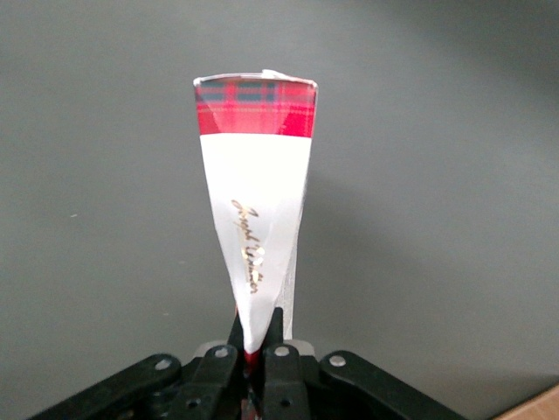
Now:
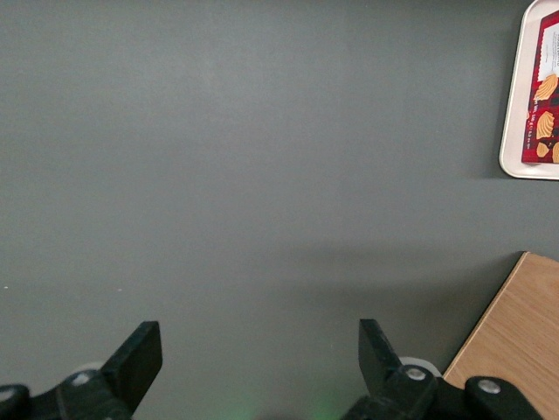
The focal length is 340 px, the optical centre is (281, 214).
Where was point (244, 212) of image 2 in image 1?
[335, 243]
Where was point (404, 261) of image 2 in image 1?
[457, 343]
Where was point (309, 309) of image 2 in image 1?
[351, 349]
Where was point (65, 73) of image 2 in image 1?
[223, 38]
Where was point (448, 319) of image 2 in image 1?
[468, 406]
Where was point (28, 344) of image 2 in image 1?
[74, 275]
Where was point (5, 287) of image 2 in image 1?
[74, 217]
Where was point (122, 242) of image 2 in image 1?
[205, 223]
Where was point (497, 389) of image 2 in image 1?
on the gripper
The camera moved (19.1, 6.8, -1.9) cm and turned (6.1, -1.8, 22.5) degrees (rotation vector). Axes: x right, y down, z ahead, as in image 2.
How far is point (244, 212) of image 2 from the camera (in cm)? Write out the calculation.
Match in image 1: (335, 243)
Lens distortion: small
Corrected for the turn = (335, 243) rotated by (-6.1, 1.8, -22.5) degrees = (361, 254)
Shift in x = 361 − 244 = 117 px
Pixels from centre = 361 − 281 = 80 px
Depth = (focal length × move right − pixels from centre × move ahead) ÷ shift = (340 × 19.1 − 80 × (-1.9)) ÷ 117 = (6494 − (-152)) ÷ 117 = 6646 ÷ 117 = 56.8 cm
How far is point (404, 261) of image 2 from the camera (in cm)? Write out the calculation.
Match in image 1: (457, 343)
Lens distortion: small
Corrected for the turn = (457, 343) rotated by (-6.1, 1.8, -22.5) degrees = (523, 303)
Shift in x = 523 − 404 = 119 px
Pixels from centre = 523 − 281 = 242 px
Depth = (focal length × move right − pixels from centre × move ahead) ÷ shift = (340 × 19.1 − 242 × (-1.9)) ÷ 119 = (6494 − (-459.8)) ÷ 119 = 6953.8 ÷ 119 = 58.4 cm
